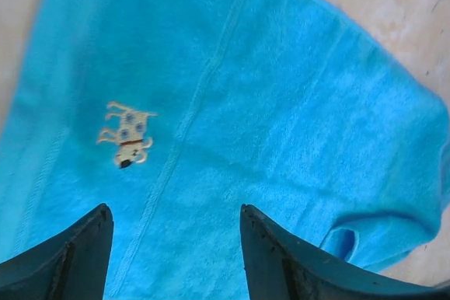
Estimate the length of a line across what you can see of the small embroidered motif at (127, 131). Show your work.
Real size ≈ 3.7 cm
Edges: (118, 166), (133, 110)
Size in the image = sqrt((133 - 118)^2 + (166 - 110)^2) = 58 px
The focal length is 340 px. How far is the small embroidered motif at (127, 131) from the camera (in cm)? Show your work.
Depth = focal length * real size / size in the image = 340 * 3.7 / 58 = 21.7 cm
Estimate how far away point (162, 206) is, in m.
0.238
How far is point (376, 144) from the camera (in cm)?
31.1
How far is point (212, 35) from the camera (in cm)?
20.7
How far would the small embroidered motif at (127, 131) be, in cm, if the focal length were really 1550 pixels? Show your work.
Depth = focal length * real size / size in the image = 1550 * 3.7 / 58 = 98.9 cm
